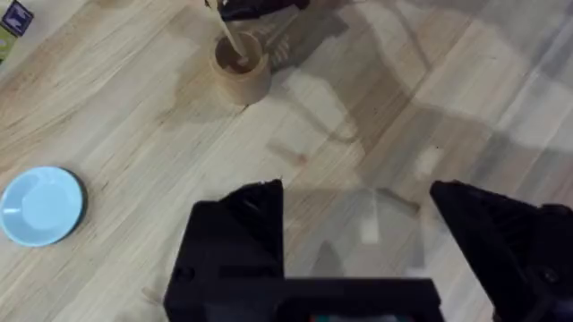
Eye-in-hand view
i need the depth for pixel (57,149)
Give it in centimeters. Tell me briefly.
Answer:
34.5 centimetres from the camera.
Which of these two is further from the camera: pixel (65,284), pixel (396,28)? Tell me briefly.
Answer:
Pixel (396,28) is more distant.
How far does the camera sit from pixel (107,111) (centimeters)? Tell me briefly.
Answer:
Roughly 35.6 centimetres.
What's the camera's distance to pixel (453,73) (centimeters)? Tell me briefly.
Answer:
Maybe 37.3 centimetres.
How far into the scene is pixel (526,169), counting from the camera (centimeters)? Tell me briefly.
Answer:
That's 35.1 centimetres.
